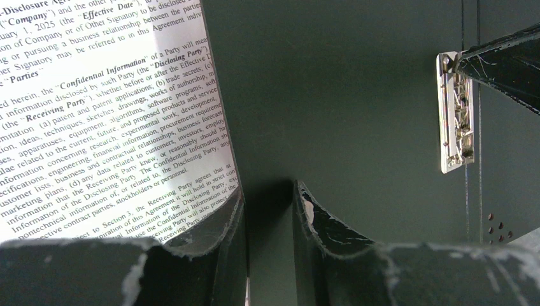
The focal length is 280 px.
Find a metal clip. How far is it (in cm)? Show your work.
Location: (456, 118)
Edges: (453, 51), (458, 166)
Size in the image = sqrt((458 - 453)**2 + (166 - 51)**2) = 115 px
True size ~ 9.7 cm
Distance from the camera = focal length * true size / size in the image = 280 * 9.7 / 115 = 23.6 cm
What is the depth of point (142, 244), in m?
0.034
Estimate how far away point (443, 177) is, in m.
0.233
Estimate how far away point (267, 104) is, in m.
0.150
